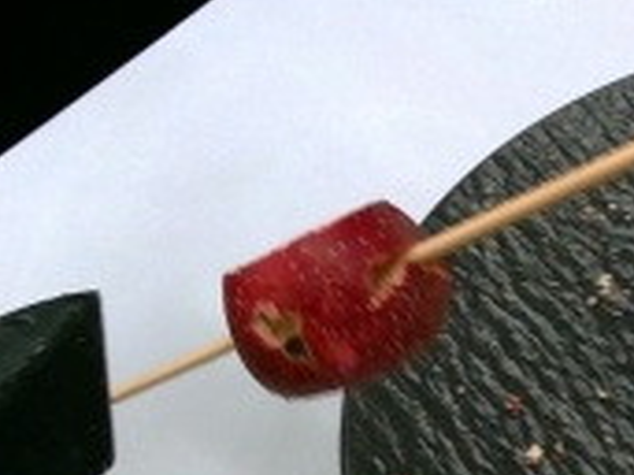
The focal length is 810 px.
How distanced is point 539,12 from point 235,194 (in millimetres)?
149

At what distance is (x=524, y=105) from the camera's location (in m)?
0.300

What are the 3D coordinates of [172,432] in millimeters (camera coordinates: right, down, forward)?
(-47, 64, 265)

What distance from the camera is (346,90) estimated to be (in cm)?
36.7

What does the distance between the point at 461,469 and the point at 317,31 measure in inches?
11.33

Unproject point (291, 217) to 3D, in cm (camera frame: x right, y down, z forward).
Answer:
(-1.0, -0.8, 31.8)

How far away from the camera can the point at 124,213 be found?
15.04 inches

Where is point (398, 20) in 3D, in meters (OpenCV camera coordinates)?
(0.040, -0.103, 0.391)

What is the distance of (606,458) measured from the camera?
17.7 centimetres

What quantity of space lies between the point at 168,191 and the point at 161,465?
15.4cm

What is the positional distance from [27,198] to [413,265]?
0.387 meters

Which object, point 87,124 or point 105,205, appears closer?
point 105,205

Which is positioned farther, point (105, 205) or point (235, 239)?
point (105, 205)

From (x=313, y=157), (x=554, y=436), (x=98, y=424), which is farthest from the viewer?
(x=313, y=157)

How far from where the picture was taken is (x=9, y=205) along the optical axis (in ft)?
1.472

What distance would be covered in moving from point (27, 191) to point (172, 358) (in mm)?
205

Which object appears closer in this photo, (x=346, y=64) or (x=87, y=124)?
(x=346, y=64)

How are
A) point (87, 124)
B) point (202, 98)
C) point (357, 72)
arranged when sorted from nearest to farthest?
point (357, 72), point (202, 98), point (87, 124)

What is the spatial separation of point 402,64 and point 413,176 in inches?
3.14

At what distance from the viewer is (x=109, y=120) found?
466 mm

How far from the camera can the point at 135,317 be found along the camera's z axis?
0.321 m

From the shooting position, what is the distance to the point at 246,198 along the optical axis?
13.51 inches

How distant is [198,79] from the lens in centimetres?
45.0
